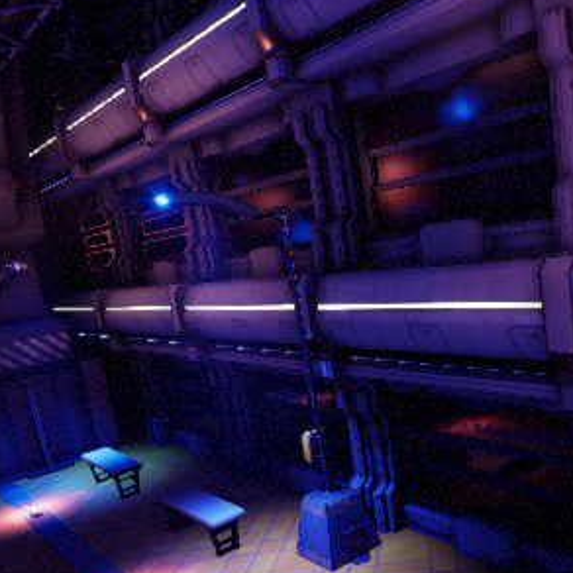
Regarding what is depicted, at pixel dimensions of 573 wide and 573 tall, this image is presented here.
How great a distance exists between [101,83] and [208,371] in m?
8.55

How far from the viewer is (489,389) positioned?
25.3ft

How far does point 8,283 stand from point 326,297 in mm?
12633

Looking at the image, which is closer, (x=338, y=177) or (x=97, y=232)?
(x=338, y=177)

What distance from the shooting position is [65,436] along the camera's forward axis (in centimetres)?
1940

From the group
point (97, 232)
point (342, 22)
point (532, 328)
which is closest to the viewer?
point (532, 328)

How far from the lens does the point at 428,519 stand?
10169 mm

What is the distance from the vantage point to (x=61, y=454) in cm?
1922

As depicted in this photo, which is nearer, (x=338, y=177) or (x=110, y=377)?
(x=338, y=177)

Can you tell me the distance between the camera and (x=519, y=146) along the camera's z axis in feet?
26.0

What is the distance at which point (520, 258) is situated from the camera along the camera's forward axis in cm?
755

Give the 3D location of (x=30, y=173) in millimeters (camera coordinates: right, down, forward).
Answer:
(-6794, -2985, 19817)

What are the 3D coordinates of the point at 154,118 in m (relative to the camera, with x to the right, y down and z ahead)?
(-2.52, -3.36, 14.21)

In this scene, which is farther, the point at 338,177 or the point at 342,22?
the point at 338,177

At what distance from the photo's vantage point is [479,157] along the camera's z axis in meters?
8.51

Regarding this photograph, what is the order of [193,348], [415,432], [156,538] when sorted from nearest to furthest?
[415,432]
[156,538]
[193,348]

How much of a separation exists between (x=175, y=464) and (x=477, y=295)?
12151mm

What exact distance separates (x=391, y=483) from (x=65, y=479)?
1040 centimetres

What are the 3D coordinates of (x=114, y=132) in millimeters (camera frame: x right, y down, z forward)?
(-3712, -3439, 16077)

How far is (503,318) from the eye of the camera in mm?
6939

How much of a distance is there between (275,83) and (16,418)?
12928mm

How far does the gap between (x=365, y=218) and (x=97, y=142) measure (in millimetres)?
9052

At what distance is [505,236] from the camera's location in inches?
317
